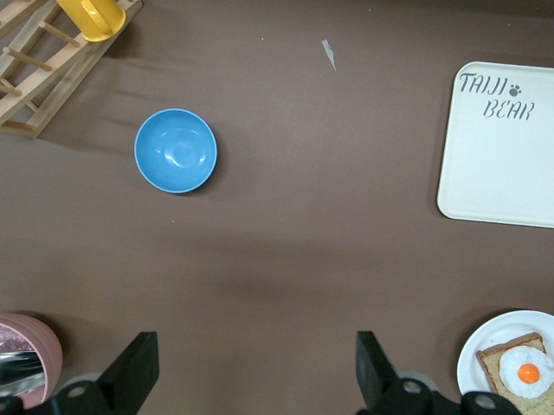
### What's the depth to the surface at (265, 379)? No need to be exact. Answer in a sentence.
It's about 63 cm away.

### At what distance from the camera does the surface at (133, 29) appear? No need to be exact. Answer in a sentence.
The surface at (133, 29) sits about 57 cm away.

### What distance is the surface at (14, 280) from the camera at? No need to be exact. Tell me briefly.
Around 62 cm.

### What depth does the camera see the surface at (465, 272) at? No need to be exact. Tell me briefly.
60 cm, roughly.

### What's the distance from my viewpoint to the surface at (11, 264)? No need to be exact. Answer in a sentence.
That's 62 cm.

